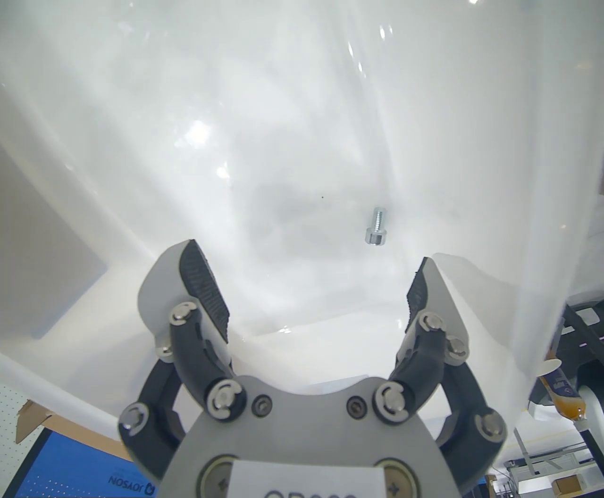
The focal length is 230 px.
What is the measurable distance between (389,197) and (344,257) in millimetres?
51

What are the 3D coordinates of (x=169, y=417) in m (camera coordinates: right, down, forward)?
(-0.042, 0.053, 0.069)

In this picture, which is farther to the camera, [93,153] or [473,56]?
[93,153]

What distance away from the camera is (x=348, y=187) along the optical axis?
0.132 m

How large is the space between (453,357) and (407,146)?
10.0cm

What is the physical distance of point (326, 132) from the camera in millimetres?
115

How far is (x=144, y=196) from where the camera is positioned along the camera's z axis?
141 millimetres

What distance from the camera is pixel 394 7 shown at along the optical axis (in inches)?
3.26

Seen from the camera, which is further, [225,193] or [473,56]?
[225,193]

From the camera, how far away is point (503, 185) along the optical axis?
0.122 metres

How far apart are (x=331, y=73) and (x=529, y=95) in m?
0.093

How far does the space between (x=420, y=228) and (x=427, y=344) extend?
8.7 centimetres

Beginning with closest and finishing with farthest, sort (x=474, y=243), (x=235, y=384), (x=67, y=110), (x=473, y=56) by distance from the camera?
1. (x=235, y=384)
2. (x=473, y=56)
3. (x=67, y=110)
4. (x=474, y=243)

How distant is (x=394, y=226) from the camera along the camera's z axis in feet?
0.474

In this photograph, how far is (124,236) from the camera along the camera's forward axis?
152 millimetres

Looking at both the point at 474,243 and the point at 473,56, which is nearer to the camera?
the point at 473,56

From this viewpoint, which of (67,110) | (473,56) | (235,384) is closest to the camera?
(235,384)

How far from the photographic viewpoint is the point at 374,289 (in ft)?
0.584

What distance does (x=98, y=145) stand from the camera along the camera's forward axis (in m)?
0.123

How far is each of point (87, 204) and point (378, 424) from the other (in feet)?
0.625

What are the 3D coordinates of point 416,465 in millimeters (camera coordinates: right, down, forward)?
(27, 50, 49)

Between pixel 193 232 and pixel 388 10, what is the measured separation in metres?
0.157

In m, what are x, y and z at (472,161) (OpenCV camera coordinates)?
(0.093, -0.048, 0.117)
